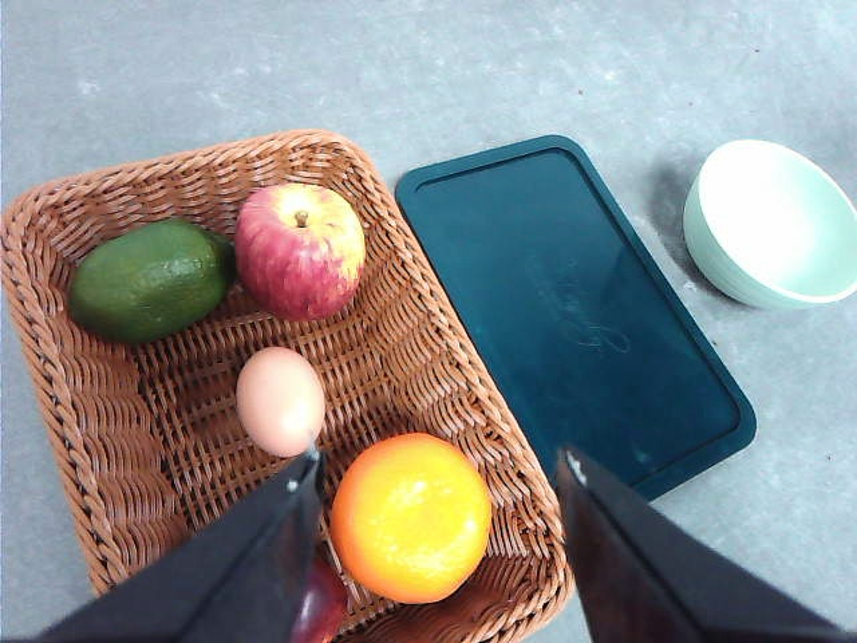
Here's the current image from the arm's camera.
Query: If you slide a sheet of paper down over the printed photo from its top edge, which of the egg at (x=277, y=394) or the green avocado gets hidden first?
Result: the green avocado
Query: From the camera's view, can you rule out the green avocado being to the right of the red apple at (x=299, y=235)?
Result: yes
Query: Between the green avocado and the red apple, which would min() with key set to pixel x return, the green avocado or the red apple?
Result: the green avocado
